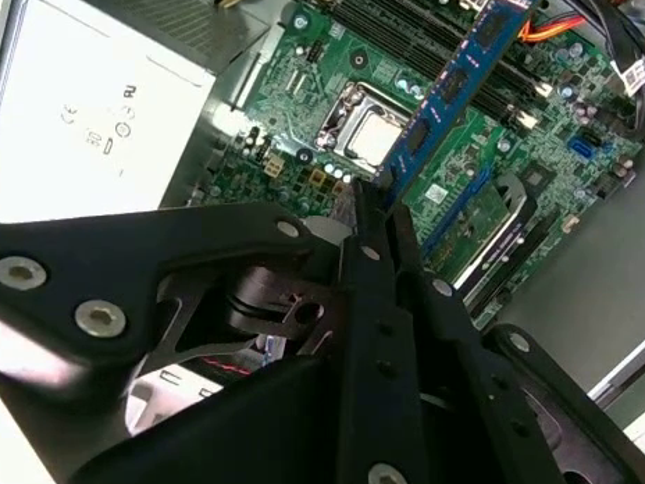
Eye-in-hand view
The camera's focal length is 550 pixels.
1. What is the distance between the camera and the surface at (x=631, y=123)?
349 millimeters
2. What's the z-distance of the surface at (x=399, y=417) from the camera?
77 millimeters
3. Out of the surface at (x=587, y=155) and the surface at (x=410, y=424), which one is the farther away?
The surface at (x=587, y=155)
4. Q: distance between the surface at (x=399, y=417) and the surface at (x=631, y=123)?
346 millimeters
5. I need to know which of the surface at (x=303, y=427) and the surface at (x=250, y=91) is farther from the camera.
The surface at (x=250, y=91)
6. camera to the surface at (x=402, y=347) distance pls
94 millimeters
